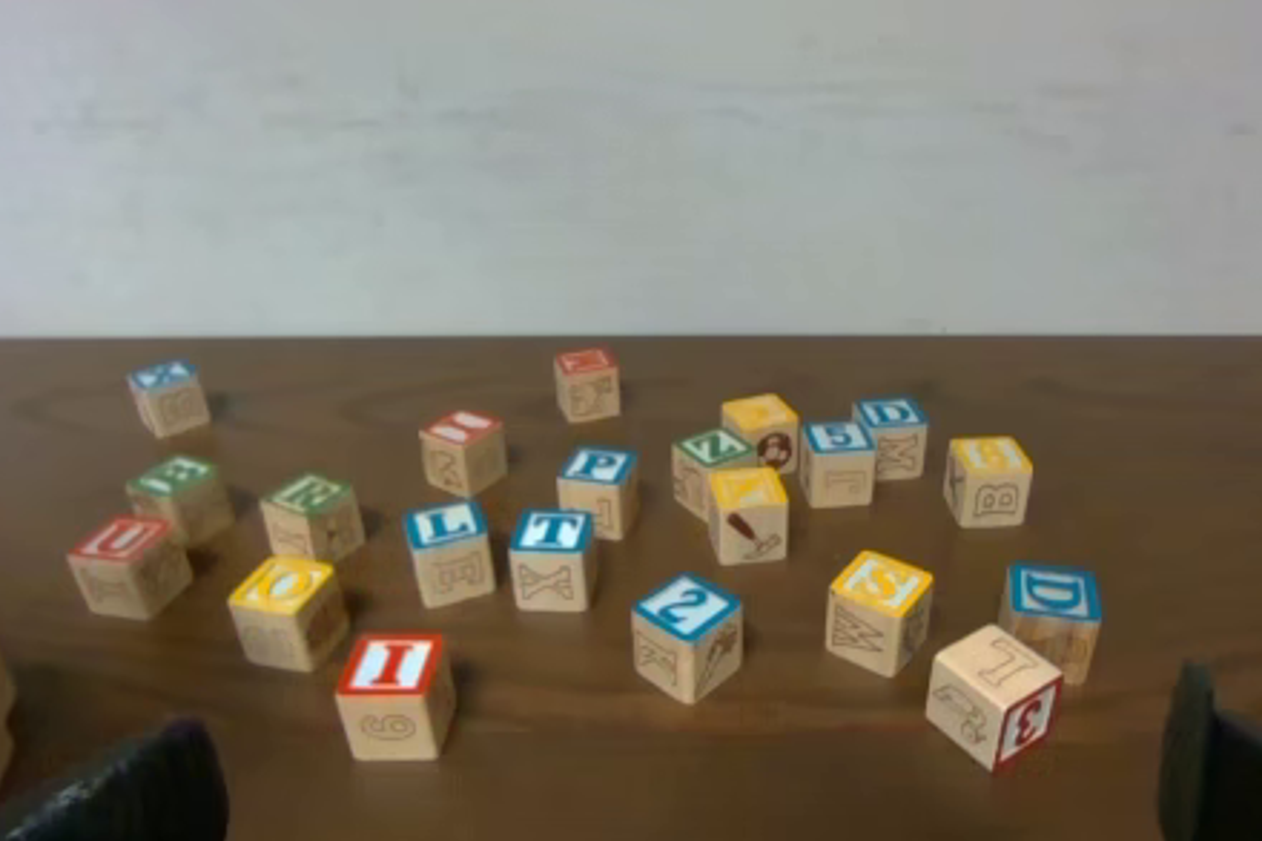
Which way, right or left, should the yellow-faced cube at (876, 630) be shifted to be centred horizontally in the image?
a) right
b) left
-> b) left
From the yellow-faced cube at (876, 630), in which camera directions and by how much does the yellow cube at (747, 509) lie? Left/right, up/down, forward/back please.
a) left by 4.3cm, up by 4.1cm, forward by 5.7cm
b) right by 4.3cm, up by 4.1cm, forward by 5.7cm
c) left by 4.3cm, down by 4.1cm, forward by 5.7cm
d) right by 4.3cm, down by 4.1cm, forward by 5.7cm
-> a) left by 4.3cm, up by 4.1cm, forward by 5.7cm
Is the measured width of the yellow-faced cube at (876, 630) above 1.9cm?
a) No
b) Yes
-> b) Yes
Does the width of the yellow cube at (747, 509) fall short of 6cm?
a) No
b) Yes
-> b) Yes
